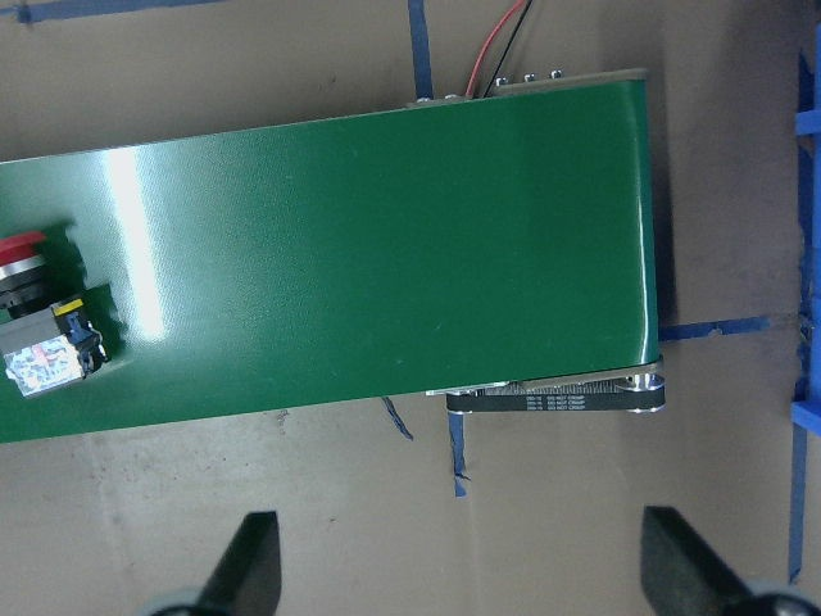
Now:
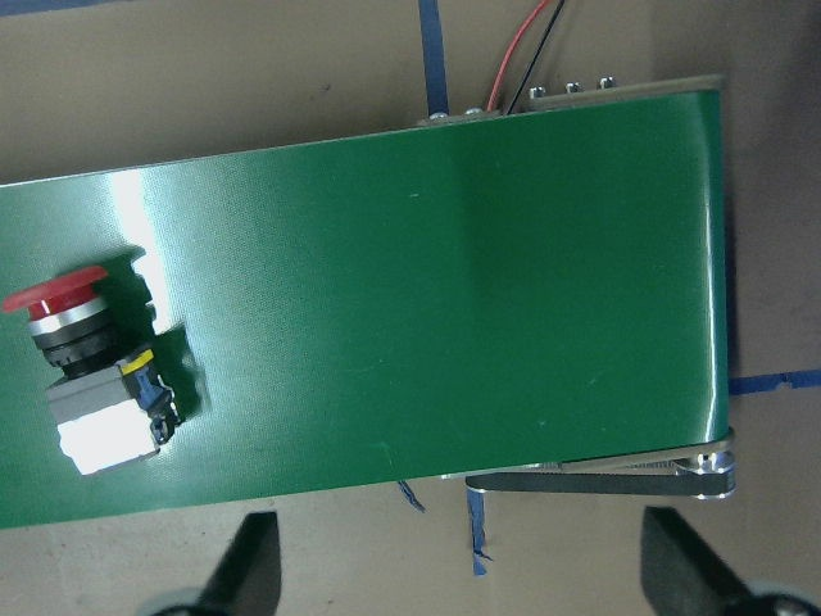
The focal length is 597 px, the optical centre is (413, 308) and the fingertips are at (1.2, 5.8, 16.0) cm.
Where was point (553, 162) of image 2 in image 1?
[512, 136]
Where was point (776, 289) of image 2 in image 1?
[707, 250]
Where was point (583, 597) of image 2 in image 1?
[547, 515]
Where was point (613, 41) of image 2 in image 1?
[568, 41]
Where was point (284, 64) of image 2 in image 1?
[298, 61]
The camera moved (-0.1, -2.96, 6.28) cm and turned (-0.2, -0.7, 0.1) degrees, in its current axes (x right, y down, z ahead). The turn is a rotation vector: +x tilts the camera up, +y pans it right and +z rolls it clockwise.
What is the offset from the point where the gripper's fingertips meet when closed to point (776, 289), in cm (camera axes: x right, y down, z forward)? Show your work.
Match in image 1: (707, 250)
Lens distortion: small
Corrected for the turn = (707, 250) rotated by (0.2, 0.7, -0.1) degrees = (716, 247)
Shift in x = 716 - 776 = -60 px
Pixels from centre = 716 - 413 = 303 px
Depth = (focal length * move right - pixels from centre * move ahead) / shift = (597 * (-0.1) - 303 * 6.28) / (-60) = (-59.7 - 1902.84) / (-60) = -1962.54 / (-60) = 32.7 cm
Right of the camera = (x - centre x) * depth / focal length = (776 - 413) * 32.7 / 597 = 19.9 cm
Down from the camera = (y - centre y) * depth / focal length = (289 - 308) * 32.7 / 597 = -1.0 cm
Offset = (right, down, depth) - fingertips = (19.9, -1.0, 32.7) - (1.2, 5.8, 16.0) = (18.7, -6.8, 16.7) cm
Would the fingertips close on that exact spot? no
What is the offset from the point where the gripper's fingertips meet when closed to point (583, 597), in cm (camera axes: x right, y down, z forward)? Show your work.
Match in image 1: (547, 515)
Lens distortion: small
Corrected for the turn = (547, 515) rotated by (0.2, 0.7, -0.1) degrees = (555, 513)
Shift in y = 513 - 597 = -84 px
Pixels from centre = 513 - 308 = 205 px
Depth = (focal length * move down - pixels from centre * move ahead) / shift = (597 * (-2.96) - 205 * 6.28) / (-84) = (-1767.12 - 1287.4) / (-84) = -3054.52 / (-84) = 36.4 cm
Right of the camera = (x - centre x) * depth / focal length = (583 - 413) * 36.4 / 597 = 10.4 cm
Down from the camera = (y - centre y) * depth / focal length = (597 - 308) * 36.4 / 597 = 17.6 cm
Offset = (right, down, depth) - fingertips = (10.4, 17.6, 36.4) - (1.2, 5.8, 16.0) = (9.2, 11.8, 20.4) cm
Would the fingertips close on that exact spot? no
